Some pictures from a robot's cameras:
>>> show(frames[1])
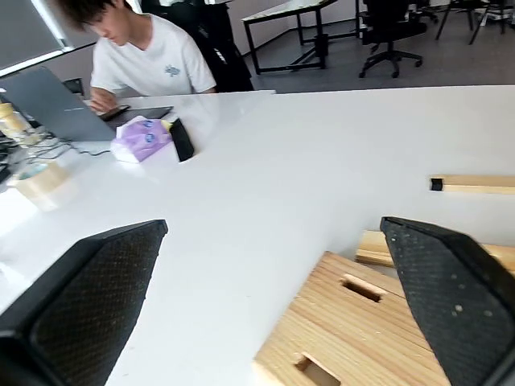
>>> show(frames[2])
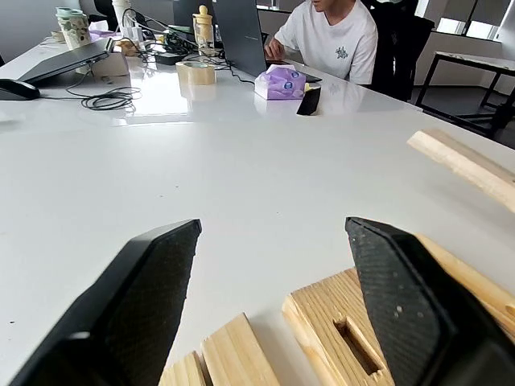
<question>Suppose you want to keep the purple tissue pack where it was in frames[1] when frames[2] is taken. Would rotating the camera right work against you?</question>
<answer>No</answer>
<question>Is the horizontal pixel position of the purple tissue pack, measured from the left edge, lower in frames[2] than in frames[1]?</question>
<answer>No</answer>
